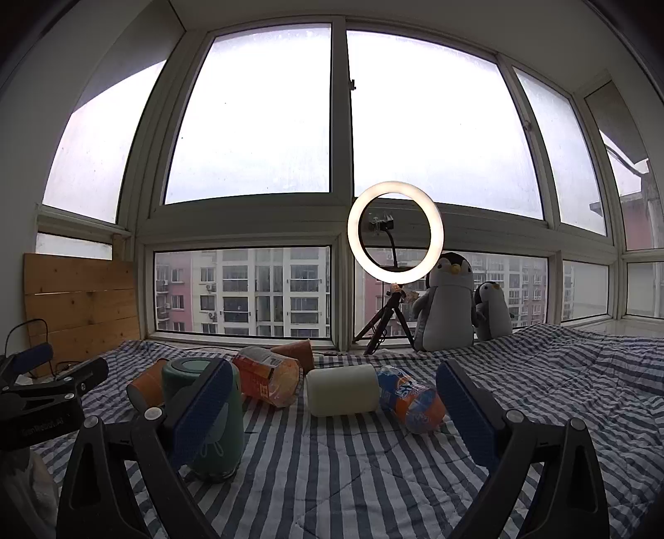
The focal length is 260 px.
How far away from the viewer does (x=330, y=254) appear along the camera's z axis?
0.78 metres

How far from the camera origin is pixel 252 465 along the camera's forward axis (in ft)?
0.71

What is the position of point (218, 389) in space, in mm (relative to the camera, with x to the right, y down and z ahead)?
(-47, 42, 92)

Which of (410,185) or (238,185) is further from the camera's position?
(238,185)

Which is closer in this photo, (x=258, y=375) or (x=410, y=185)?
(x=258, y=375)

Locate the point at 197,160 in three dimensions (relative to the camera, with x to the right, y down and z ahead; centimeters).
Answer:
(-47.3, -44.6, 73.0)

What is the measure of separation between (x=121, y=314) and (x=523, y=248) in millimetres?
1410

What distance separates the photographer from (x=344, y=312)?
2.430 ft

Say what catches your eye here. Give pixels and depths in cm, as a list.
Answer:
- white cup (342, 390): 33.4 cm
- tripod (394, 232): 69.8 cm
- soda bottle (411, 400): 27.4 cm
- crumpled orange snack bag (268, 379): 34.1 cm

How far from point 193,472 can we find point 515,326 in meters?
1.08

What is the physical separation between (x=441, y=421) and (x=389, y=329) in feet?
1.56

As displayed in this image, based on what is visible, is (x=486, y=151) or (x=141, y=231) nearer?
(x=141, y=231)

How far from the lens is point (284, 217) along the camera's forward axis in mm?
715

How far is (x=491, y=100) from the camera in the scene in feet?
2.58

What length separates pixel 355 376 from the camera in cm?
34.5

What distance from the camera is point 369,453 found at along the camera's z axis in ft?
0.81

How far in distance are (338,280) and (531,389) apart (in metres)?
0.57

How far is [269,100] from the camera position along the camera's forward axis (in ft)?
2.40
